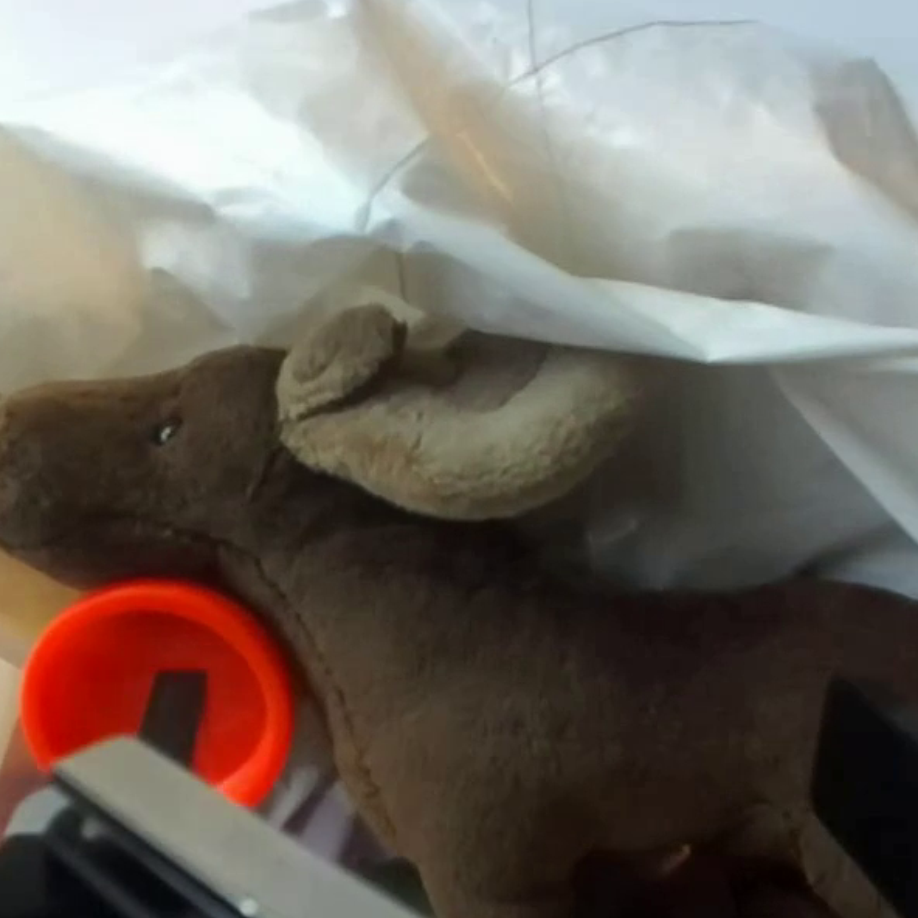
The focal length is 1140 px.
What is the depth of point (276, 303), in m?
0.19
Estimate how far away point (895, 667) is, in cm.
18.9
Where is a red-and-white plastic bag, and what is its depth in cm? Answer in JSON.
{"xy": [236, 189], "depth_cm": 17.8}
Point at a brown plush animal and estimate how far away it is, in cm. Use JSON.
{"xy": [546, 653], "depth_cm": 19.2}
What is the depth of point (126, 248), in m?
0.21
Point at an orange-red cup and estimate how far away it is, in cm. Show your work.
Location: (95, 670)
Edges: (27, 660), (295, 708)
Size in pixels = sqrt((295 - 27)**2 + (708 - 660)**2) = 272 px
Physical size ~ 5.0 cm
Distance from the camera = focal length * physical size / size in pixels = 1140 * 5.0 / 272 = 21.0 cm
